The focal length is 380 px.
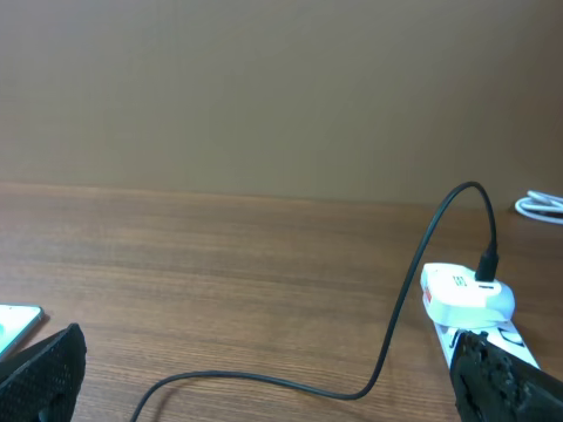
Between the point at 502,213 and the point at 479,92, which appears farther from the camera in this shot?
the point at 502,213

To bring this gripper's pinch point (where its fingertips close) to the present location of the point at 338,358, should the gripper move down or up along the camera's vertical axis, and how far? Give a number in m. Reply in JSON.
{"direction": "down", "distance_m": 0.094}

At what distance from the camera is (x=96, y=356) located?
0.33 m

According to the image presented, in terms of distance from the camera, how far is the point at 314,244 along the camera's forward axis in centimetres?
51.2

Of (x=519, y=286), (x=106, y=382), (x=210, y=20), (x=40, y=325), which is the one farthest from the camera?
(x=210, y=20)

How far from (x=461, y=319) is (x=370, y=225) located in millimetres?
247

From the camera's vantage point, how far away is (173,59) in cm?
56.7

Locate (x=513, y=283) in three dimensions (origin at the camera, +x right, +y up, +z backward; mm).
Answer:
(269, -84, -448)

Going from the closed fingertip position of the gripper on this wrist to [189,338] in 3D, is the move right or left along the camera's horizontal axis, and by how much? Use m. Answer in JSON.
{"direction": "left", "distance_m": 0.082}

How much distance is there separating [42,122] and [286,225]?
453mm

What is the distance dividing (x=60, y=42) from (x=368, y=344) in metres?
0.61

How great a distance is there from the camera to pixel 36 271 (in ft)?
1.43

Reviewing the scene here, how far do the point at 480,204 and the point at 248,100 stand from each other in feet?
1.35

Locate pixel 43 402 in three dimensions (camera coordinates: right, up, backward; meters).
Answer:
(-0.050, -0.040, -0.078)

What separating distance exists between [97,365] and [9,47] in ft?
1.78

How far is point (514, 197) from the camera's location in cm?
62.1

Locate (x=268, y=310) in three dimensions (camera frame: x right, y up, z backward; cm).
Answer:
(-1.4, -10.1, -39.0)

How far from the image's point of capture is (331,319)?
38.1 cm

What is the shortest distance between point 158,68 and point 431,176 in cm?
45.9

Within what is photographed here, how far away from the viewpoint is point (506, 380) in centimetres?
7.6

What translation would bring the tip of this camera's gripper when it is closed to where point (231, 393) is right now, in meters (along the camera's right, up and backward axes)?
(-0.036, -0.109, -0.203)

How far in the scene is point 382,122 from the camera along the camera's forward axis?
1.917 feet

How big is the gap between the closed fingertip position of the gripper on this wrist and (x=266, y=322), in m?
0.29

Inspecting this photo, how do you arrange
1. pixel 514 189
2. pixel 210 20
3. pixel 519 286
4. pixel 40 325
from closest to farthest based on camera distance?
pixel 40 325 < pixel 519 286 < pixel 210 20 < pixel 514 189

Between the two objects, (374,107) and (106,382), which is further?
(374,107)

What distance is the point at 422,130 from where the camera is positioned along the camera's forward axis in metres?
0.58
